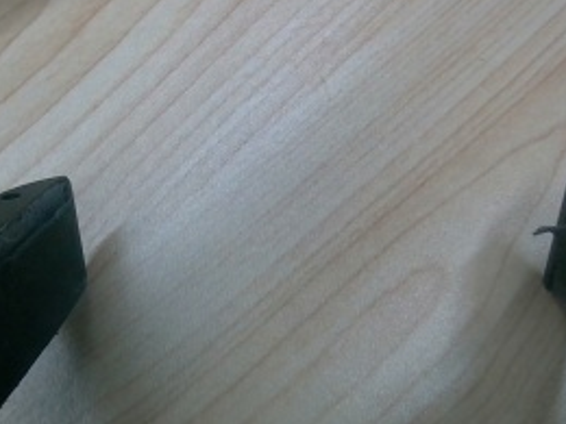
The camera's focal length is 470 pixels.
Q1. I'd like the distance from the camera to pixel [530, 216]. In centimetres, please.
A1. About 10.0 centimeters.

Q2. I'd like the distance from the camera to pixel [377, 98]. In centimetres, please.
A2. About 11.0 centimeters.

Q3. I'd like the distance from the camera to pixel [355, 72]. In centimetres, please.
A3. About 11.3 centimeters.

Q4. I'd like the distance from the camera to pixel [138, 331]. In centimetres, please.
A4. About 9.0 centimeters.

